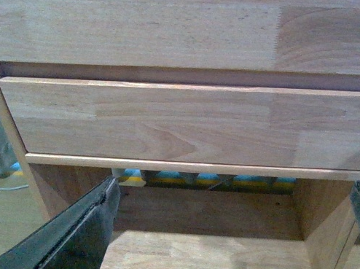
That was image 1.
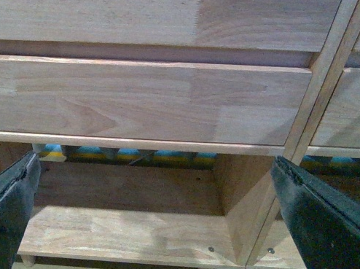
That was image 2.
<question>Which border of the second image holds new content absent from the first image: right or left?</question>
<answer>right</answer>
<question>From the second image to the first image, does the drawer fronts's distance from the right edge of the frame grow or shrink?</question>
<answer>shrink</answer>
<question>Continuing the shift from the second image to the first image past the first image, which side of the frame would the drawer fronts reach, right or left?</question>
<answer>right</answer>
